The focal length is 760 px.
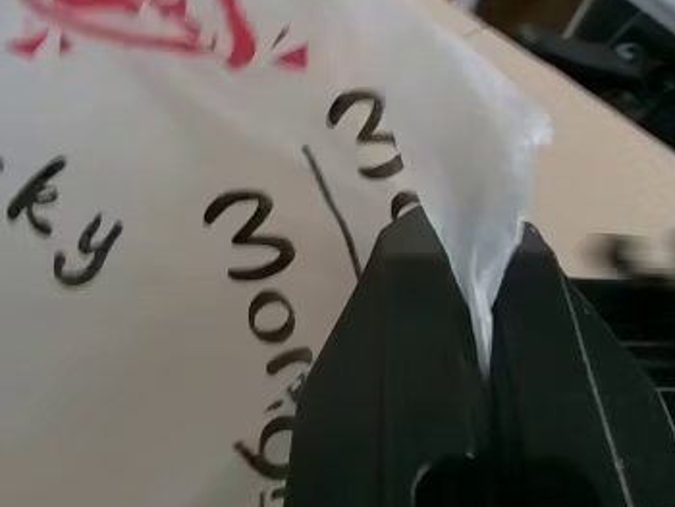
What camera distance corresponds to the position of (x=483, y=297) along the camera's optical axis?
7.0 cm

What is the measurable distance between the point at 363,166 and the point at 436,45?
22 mm

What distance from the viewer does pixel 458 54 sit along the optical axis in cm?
9.0

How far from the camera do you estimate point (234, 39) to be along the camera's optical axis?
12.3cm

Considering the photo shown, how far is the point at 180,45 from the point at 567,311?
0.086 meters

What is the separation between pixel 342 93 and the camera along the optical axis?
0.108 metres

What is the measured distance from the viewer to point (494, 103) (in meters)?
0.082

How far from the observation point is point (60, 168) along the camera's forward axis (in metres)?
0.123

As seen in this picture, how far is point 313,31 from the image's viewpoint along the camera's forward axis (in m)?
0.112

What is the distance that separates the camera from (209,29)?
125mm

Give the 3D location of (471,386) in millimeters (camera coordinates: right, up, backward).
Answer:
(11, -11, -65)

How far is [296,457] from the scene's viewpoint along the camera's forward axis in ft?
0.205

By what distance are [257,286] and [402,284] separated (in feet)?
0.143

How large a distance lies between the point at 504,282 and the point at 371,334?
0.044ft

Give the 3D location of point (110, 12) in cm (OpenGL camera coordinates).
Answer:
(-3.9, 4.2, -12.8)

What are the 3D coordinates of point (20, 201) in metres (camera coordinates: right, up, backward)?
(-0.051, 0.008, -0.123)

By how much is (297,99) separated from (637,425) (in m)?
0.072
